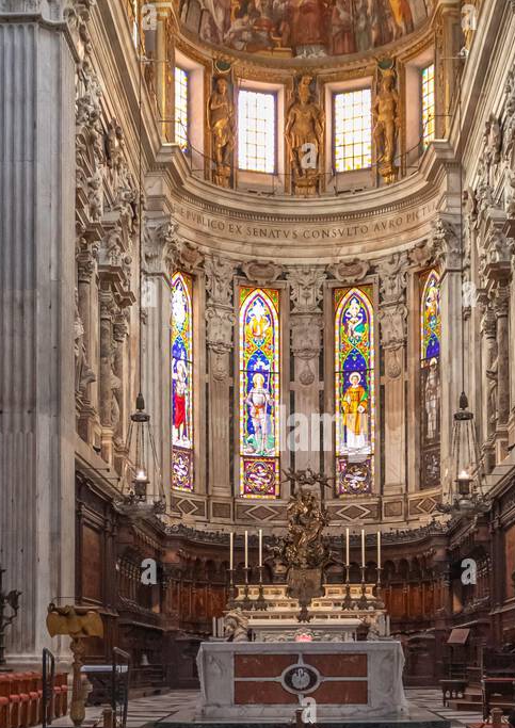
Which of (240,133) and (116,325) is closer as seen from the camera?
(116,325)

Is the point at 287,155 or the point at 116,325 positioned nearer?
the point at 116,325

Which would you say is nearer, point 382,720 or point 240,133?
point 382,720

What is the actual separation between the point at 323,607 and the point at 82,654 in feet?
15.4

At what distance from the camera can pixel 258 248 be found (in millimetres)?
41888

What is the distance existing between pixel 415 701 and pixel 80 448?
7.21 metres

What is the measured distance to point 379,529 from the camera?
39060 millimetres

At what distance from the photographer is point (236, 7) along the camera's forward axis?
4204 centimetres

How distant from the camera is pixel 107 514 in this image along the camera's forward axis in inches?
1086

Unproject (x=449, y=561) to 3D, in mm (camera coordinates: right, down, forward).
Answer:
(4557, 4675, 34910)

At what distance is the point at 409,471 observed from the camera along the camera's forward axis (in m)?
39.7

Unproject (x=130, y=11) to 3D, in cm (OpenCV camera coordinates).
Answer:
(-277, -771, 3344)

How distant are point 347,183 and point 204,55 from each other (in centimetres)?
527

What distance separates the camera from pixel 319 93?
42.8m

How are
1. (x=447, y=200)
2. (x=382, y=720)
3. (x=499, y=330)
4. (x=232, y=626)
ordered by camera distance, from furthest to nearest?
1. (x=447, y=200)
2. (x=499, y=330)
3. (x=232, y=626)
4. (x=382, y=720)

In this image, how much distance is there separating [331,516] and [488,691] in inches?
791

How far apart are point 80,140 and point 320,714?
38.7ft

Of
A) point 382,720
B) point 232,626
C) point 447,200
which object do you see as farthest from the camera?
point 447,200

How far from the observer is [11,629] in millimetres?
20576

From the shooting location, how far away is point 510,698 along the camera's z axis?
20.0 m

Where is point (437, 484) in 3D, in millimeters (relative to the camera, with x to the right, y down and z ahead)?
(4690, 3129, 38418)

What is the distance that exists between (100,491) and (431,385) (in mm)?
14984

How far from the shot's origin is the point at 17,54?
74.7 ft
